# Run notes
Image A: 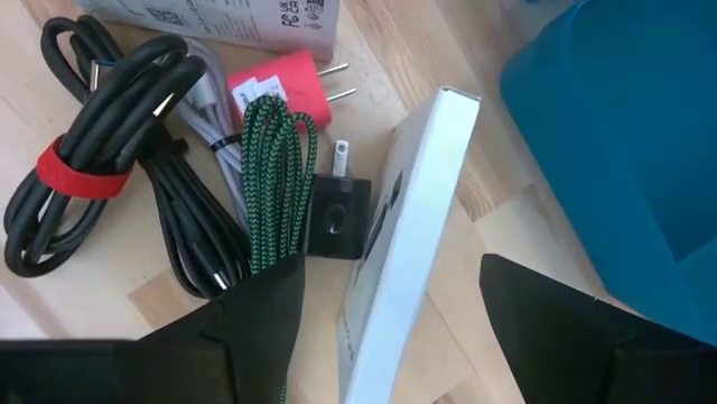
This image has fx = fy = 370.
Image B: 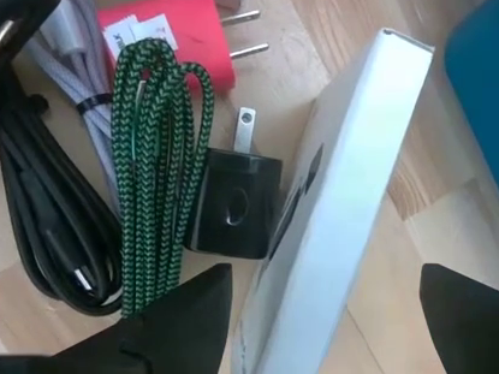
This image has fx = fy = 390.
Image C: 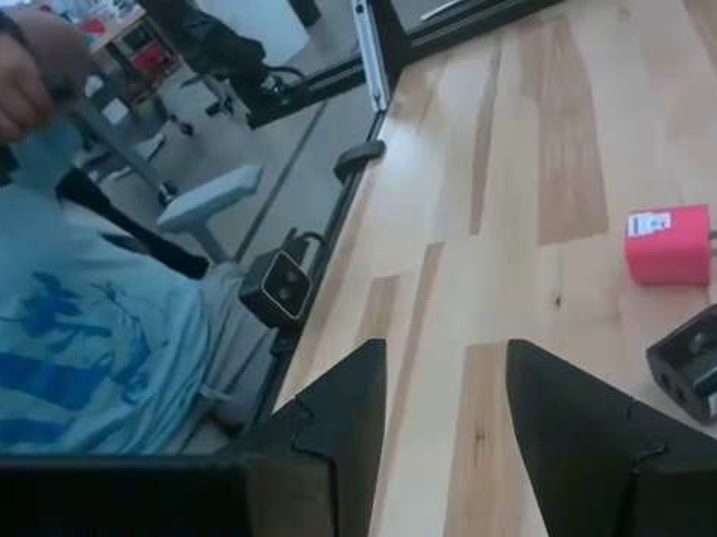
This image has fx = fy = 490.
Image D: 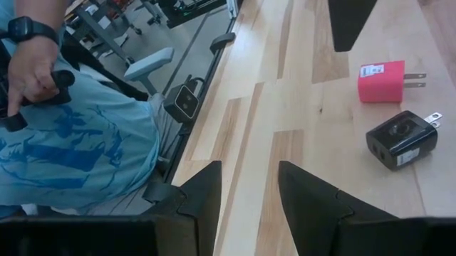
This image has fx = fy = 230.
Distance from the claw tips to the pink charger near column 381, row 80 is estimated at 194 millimetres.
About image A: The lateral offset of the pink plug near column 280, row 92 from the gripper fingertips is 45 millimetres to the left.
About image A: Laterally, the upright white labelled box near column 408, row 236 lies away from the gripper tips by 5 millimetres to the right.
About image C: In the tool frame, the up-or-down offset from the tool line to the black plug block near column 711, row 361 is 47 millimetres down.
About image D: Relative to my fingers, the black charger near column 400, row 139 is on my right.
